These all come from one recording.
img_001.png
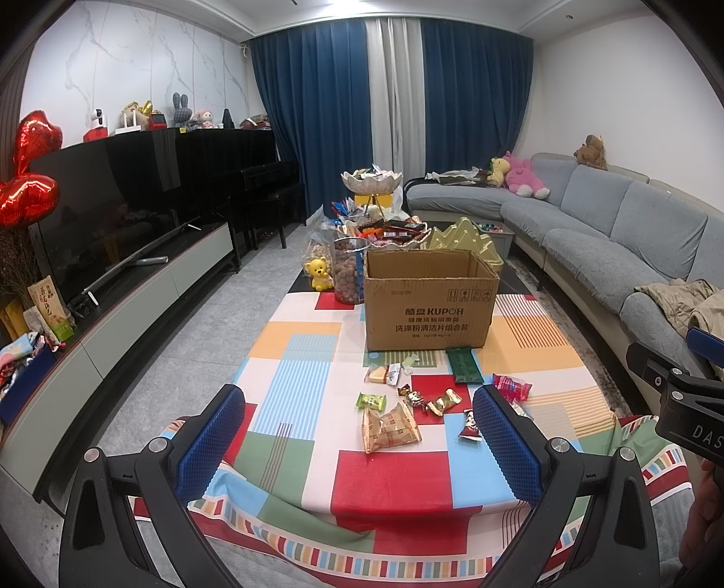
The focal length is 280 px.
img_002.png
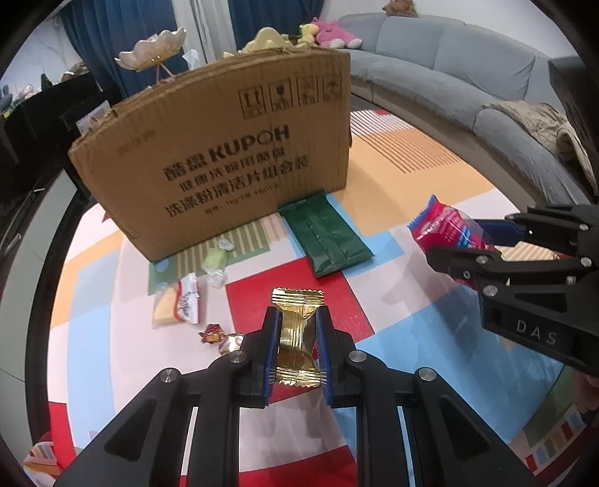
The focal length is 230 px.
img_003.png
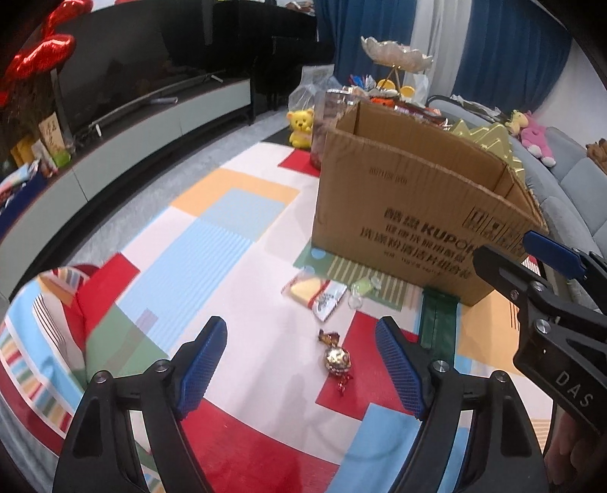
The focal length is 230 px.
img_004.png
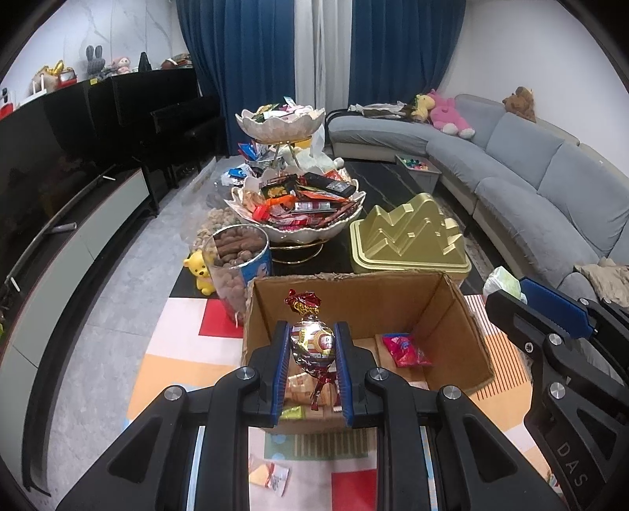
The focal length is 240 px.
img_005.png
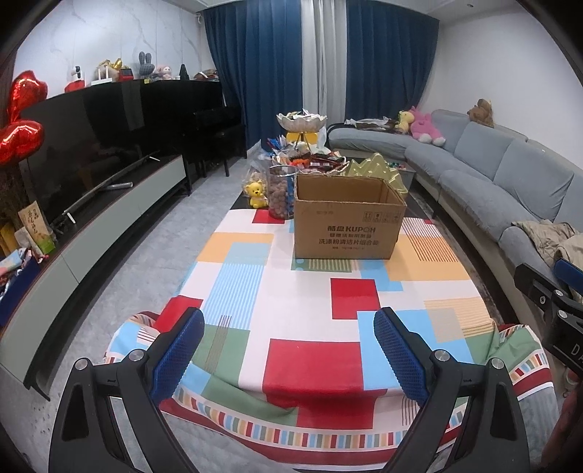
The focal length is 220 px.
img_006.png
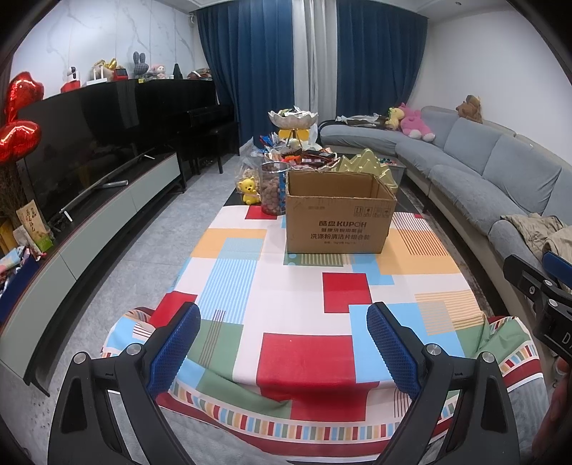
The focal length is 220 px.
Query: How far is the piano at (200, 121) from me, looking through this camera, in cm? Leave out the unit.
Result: 167.1
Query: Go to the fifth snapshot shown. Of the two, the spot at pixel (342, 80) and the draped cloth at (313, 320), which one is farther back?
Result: spot at pixel (342, 80)
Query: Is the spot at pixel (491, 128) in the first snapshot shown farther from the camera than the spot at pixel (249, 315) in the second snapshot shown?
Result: Yes
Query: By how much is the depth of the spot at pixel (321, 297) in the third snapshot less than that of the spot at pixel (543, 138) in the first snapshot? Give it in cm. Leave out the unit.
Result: 193.6
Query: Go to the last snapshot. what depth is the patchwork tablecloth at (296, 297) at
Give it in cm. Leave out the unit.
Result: 41.5
